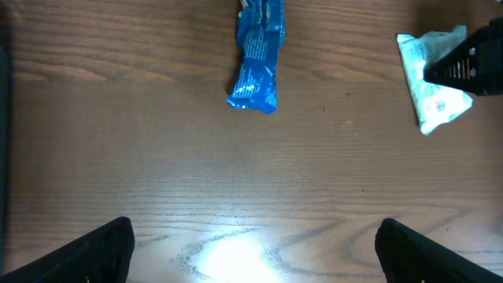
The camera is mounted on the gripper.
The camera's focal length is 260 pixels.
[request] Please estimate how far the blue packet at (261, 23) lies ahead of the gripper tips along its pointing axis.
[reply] about 9.4 inches
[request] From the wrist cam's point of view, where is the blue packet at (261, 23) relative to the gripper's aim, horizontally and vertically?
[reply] right by 0.3 inches; up by 2.6 inches
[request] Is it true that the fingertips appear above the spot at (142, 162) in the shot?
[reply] no
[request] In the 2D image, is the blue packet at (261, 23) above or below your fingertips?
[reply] above
